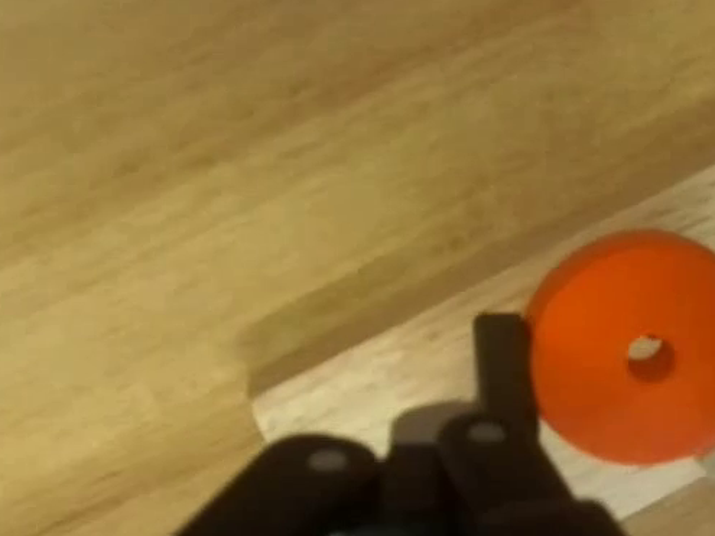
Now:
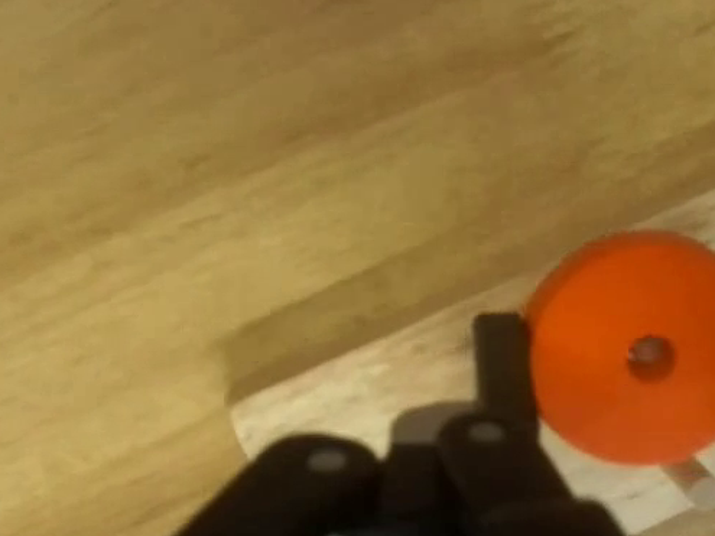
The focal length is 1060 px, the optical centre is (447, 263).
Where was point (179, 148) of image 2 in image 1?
[280, 76]
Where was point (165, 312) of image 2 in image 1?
[267, 240]
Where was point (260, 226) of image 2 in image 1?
[359, 152]
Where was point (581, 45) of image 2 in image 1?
out of view
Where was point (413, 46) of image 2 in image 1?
out of view
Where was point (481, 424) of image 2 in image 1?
on the gripper
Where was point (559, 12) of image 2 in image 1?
out of view
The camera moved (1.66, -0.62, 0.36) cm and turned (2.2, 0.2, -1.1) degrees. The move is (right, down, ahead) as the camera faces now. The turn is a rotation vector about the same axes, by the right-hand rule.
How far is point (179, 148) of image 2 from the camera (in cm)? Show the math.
Same point in image 1: (280, 76)
Lens distortion: small
With the camera's turn undone = (280, 76) rotated by (-2.2, -0.2, 1.1) degrees = (280, 114)
Disparity in x = 280 - 179 = 101 px
Pixels from centre = 280 - 447 = -167 px
Depth = (focal length * move right - pixels from centre * move ahead) / disparity = (1060 * 1.66 - (-167) * 0.36) / 101 = (1759.6 - (-60.12)) / 101 = 1819.72 / 101 = 18.0 cm
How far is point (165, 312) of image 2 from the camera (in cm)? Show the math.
Same point in image 1: (267, 240)
Lens distortion: small
With the camera's turn undone = (267, 240) rotated by (-2.2, -0.2, 1.1) degrees = (263, 277)
Disparity in x = 263 - 165 = 98 px
Pixels from centre = 263 - 447 = -184 px
Depth = (focal length * move right - pixels from centre * move ahead) / disparity = (1060 * 1.66 - (-184) * 0.36) / 98 = (1759.6 - (-66.24)) / 98 = 1825.84 / 98 = 18.6 cm
